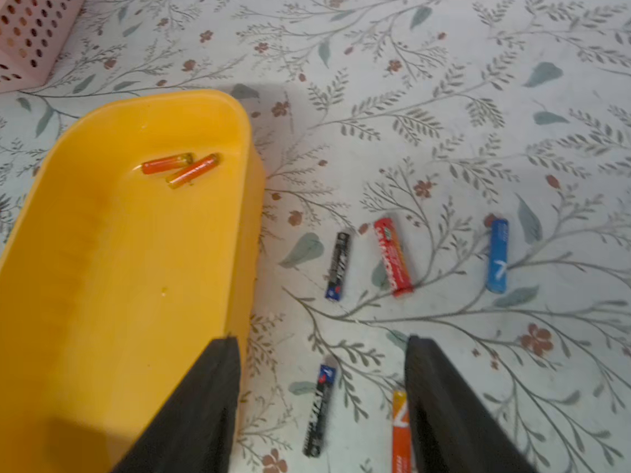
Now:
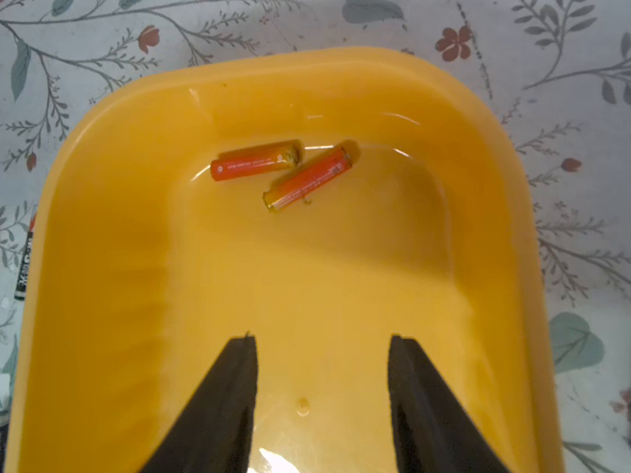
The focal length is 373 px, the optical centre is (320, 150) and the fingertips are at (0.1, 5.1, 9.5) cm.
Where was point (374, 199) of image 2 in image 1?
[226, 181]
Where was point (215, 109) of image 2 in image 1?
[146, 124]
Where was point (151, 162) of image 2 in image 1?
[108, 154]
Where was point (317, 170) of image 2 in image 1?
[197, 165]
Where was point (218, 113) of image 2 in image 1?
[148, 127]
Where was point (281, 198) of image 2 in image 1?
[176, 178]
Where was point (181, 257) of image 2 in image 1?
[113, 216]
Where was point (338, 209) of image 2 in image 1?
[207, 188]
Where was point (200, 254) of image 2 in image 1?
[124, 214]
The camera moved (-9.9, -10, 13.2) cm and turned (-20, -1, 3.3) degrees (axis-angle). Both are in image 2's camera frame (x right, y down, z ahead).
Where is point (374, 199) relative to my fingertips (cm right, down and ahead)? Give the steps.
Same point in image 1: (226, 181)
Lens distortion: small
Corrected for the turn = (226, 181) rotated by (20, 1, -3.3) degrees = (228, 54)
Shift in x = 228 - 374 = -146 px
Pixels from centre = 228 - 320 = -92 px
Depth = (focal length * move right - pixels from centre * move ahead) / shift = (373 * (-9.9) - (-92) * 13.2) / (-146) = (-3692.7 - (-1214.4)) / (-146) = -2478.3 / (-146) = 17.0 cm
Right of the camera = (x - centre x) * depth / focal length = (374 - 320) * 17.0 / 373 = 2.5 cm
Down from the camera = (y - centre y) * depth / focal length = (199 - 150) * 17.0 / 373 = 2.2 cm
Offset = (right, down, depth) - fingertips = (2.5, 2.2, 17.0) - (0.1, 5.1, 9.5) = (2.4, -2.9, 7.5) cm
Would the fingertips close on that exact spot? no
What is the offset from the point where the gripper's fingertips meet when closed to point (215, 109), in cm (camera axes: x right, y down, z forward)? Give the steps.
Same point in image 1: (146, 124)
Lens distortion: small
Corrected for the turn = (146, 124) rotated by (20, 1, -3.3) degrees = (134, -4)
Shift in y = -4 - 109 = -113 px
Pixels from centre = -4 - 150 = -154 px
Depth = (focal length * move down - pixels from centre * move ahead) / shift = (373 * (-10) - (-154) * 13.2) / (-113) = (-3730 - (-2032.8)) / (-113) = -1697.2 / (-113) = 15.0 cm
Right of the camera ≈ -4.2 cm
Down from the camera ≈ -1.5 cm
Offset = (right, down, depth) - fingertips = (-4.2, -1.5, 15.0) - (0.1, 5.1, 9.5) = (-4.3, -6.6, 5.5) cm
Would the fingertips close on that exact spot? no
